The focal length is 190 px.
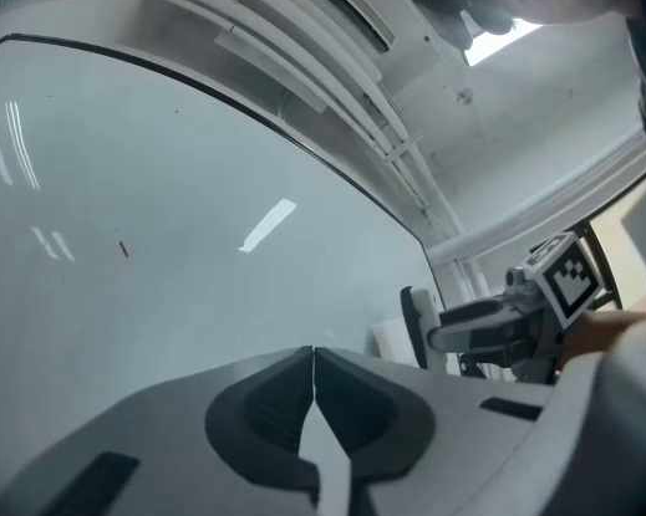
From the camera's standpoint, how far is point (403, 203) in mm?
2470

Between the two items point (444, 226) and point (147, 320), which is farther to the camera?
point (444, 226)

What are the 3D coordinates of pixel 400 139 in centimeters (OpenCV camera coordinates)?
(67.5, -101.6, 140.3)

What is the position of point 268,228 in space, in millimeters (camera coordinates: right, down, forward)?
(-53, -29, 177)

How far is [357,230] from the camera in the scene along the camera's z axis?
0.322 meters

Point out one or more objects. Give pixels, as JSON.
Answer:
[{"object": "tiny red fleck", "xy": [123, 248]}]

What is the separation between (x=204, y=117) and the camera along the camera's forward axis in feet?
0.544

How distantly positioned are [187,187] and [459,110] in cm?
277.3

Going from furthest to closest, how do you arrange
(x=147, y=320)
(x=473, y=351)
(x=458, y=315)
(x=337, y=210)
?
(x=337, y=210), (x=458, y=315), (x=473, y=351), (x=147, y=320)

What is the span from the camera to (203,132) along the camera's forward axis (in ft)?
0.519

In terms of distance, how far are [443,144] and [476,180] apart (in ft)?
1.992

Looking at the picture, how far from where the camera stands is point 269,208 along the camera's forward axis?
18.8 cm

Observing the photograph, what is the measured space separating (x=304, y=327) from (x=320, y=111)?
1.502 m

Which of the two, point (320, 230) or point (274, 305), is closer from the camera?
point (274, 305)

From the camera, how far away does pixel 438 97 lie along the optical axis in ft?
4.760

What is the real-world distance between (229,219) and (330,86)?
1.290 m

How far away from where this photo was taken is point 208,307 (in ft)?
0.361

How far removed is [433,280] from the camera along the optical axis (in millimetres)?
642
